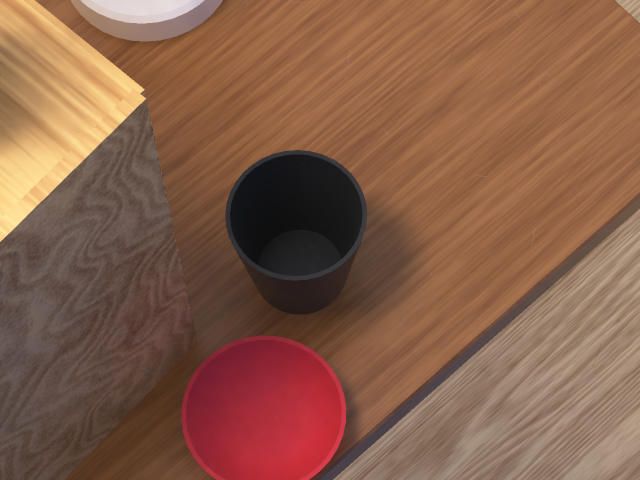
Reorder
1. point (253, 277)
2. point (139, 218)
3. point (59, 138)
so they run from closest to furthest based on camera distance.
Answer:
point (59, 138), point (139, 218), point (253, 277)

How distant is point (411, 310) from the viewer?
147.8 centimetres

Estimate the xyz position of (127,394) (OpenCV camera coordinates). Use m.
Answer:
(-0.126, 0.101, 1.426)

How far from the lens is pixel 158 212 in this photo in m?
1.25

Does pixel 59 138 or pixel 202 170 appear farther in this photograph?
pixel 202 170

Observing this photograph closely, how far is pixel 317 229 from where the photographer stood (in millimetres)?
1493

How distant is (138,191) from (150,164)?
0.02 metres

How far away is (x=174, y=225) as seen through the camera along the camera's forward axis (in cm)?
150.5

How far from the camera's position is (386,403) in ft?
4.77

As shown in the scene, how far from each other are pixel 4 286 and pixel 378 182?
0.43m

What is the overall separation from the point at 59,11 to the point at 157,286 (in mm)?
317

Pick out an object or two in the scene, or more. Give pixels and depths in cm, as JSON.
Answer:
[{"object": "cup", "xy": [297, 228], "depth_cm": 149.6}]

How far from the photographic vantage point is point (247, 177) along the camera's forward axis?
1415mm

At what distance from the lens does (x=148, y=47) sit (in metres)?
1.56

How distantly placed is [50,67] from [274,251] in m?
0.38

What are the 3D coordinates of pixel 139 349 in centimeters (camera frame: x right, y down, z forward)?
(-11.5, 7.0, 138.6)

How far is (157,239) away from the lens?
1.28 m

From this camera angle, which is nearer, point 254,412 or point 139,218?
point 139,218
